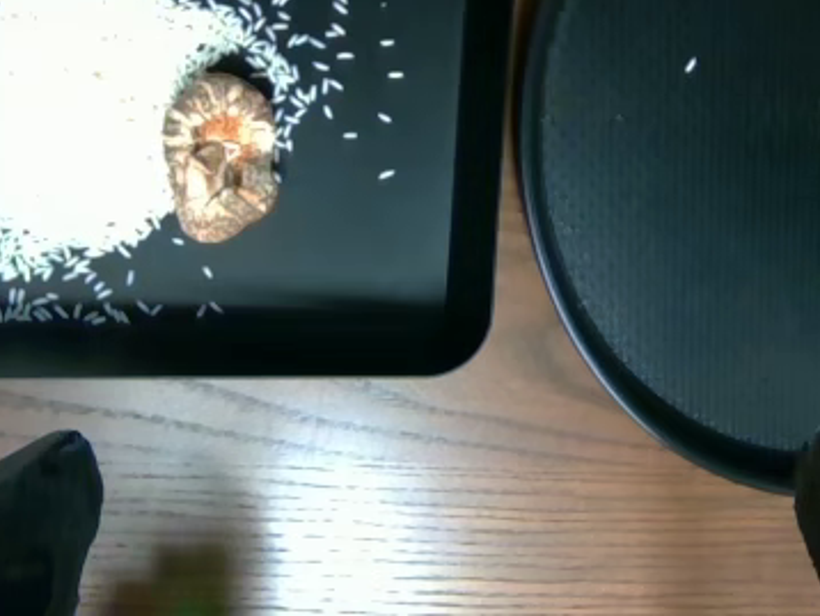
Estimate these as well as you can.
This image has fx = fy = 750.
Distance from the fingertips to the shallow black rectangular tray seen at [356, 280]: 23.1 centimetres.
